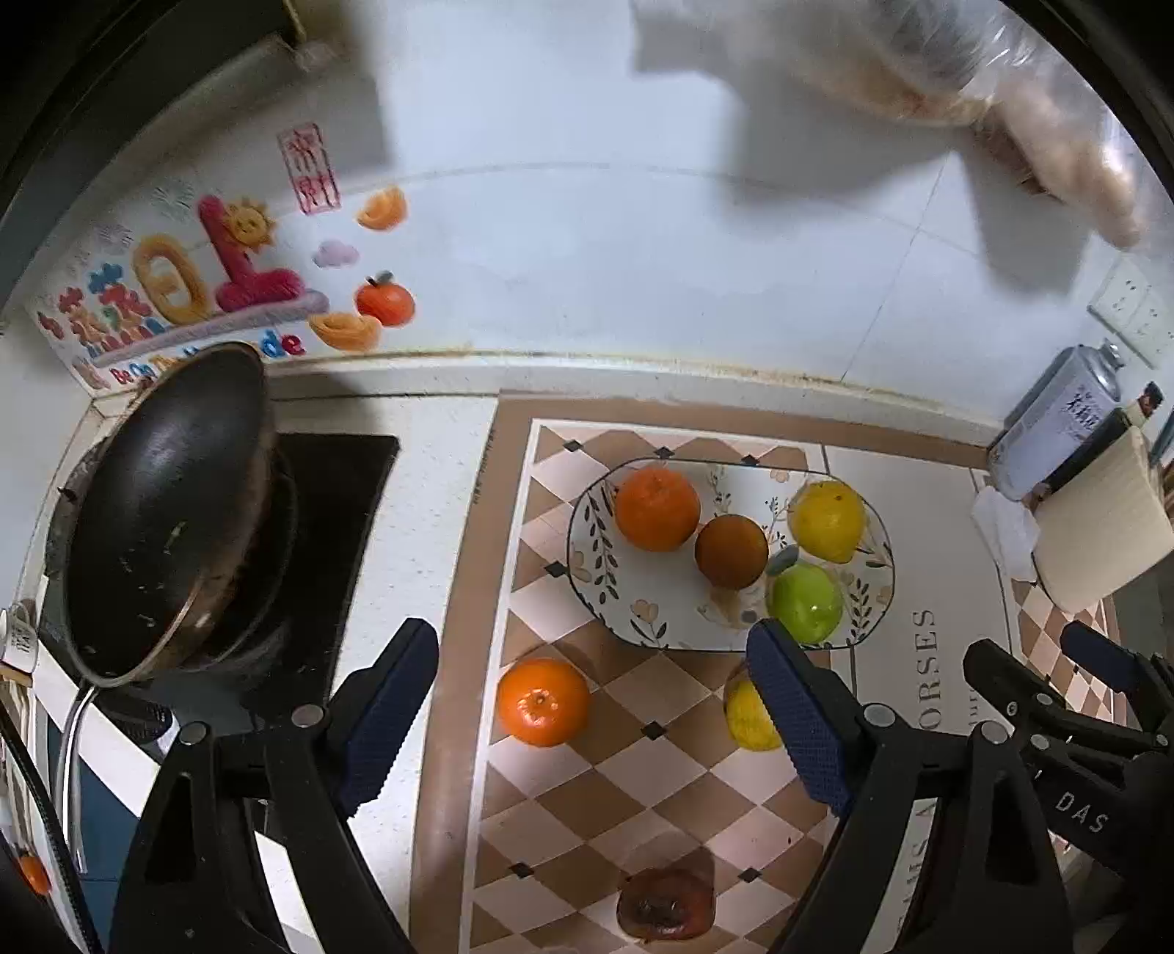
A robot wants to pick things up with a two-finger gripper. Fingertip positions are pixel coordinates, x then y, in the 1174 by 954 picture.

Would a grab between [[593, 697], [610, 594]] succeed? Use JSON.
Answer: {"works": false, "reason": "finger_hits_object"}

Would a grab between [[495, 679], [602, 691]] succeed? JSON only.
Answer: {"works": true}

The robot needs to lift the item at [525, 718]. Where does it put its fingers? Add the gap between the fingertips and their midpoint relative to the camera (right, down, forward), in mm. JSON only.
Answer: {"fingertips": [[519, 755], [572, 652]], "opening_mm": 84, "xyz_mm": [-31, 142, 288]}

